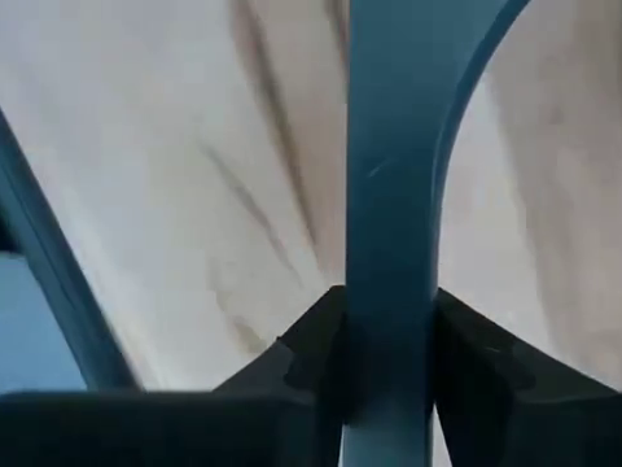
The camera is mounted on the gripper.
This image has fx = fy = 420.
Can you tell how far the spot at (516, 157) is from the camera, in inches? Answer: around 6.2 inches
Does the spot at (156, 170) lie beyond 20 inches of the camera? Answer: no
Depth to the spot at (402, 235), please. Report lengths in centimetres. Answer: around 7.6 centimetres
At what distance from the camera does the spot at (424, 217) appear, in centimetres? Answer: around 7.5 centimetres
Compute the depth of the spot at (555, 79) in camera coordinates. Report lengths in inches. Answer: around 5.9 inches
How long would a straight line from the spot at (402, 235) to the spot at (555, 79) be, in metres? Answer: around 0.121 metres
